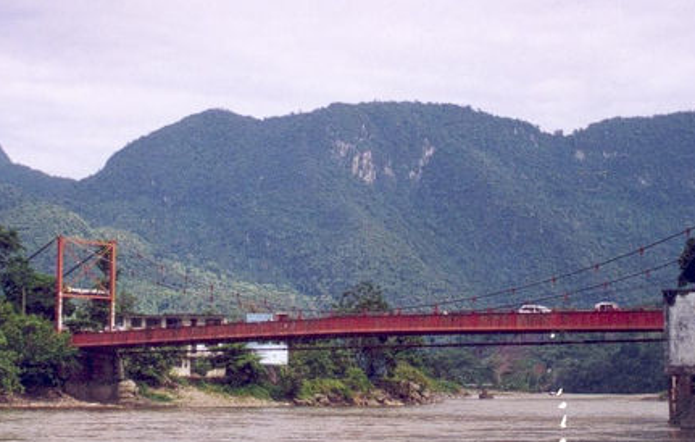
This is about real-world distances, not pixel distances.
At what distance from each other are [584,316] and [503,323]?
17.5 feet

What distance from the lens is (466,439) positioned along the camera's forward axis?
54353mm

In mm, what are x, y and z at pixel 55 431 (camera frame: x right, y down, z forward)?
(-12755, 9203, 56323)

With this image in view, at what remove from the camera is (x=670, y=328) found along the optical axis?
62.9m

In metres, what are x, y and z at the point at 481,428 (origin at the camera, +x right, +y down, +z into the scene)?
(6.92, 10.73, 67.71)

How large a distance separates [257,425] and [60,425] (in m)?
10.5

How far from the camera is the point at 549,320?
3061 inches

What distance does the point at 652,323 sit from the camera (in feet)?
240

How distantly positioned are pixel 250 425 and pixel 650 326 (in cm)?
2290

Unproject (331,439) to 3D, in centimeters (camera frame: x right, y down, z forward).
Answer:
(-67, 898, 5347)

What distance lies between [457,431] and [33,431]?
20.3 metres

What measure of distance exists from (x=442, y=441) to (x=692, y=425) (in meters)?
20.1

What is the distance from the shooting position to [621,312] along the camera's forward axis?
74.7 meters

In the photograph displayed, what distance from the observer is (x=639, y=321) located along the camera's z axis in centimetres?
7358

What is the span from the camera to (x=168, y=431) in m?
58.9

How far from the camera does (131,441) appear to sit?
49645 millimetres

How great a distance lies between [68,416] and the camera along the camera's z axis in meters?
75.4

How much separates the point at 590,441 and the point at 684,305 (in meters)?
12.1
